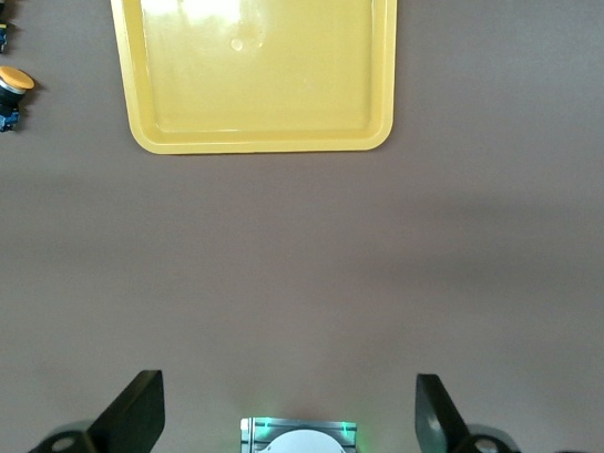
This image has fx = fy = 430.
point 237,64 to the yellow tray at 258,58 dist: 2.8 cm.
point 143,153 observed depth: 59.1 cm.
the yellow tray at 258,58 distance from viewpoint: 54.6 cm.
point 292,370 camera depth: 69.7 cm.
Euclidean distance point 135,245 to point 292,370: 31.2 cm.
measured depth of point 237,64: 55.0 cm.
